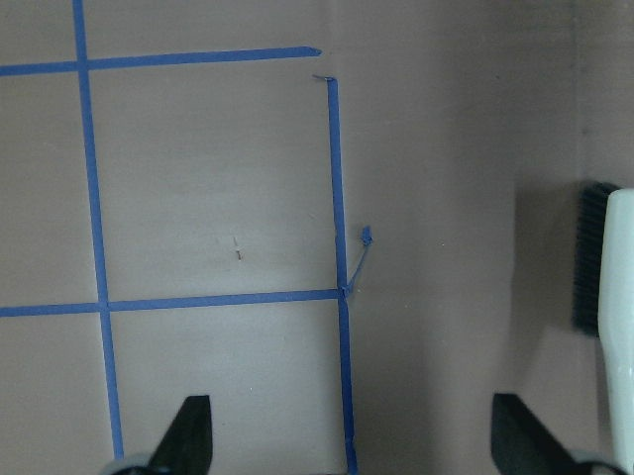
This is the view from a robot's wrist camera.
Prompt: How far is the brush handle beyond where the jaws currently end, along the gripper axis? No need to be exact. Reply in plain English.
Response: I'd say 25 cm.

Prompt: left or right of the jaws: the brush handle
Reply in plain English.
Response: It's right for the brush handle.

